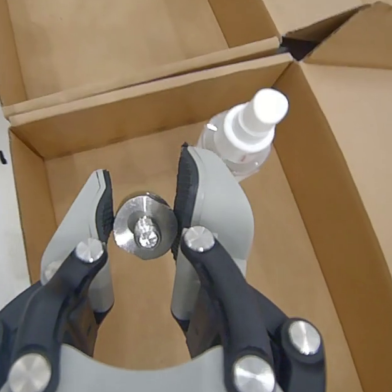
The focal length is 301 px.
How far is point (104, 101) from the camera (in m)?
0.205
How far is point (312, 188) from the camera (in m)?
0.236
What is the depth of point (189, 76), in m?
0.211
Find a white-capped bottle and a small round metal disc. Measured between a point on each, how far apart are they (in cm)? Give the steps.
White-capped bottle: pixel (249, 136), depth ~ 13.9 cm
Small round metal disc: pixel (144, 228), depth ~ 11.2 cm
Gap in the image plane ~ 6.1 cm
Depth gap = 13.9 - 11.2 = 2.7 cm
Straight-line distance = sqrt(gap in the image plane**2 + depth gap**2) = sqrt(6.1**2 + 2.7**2) = 6.7 cm
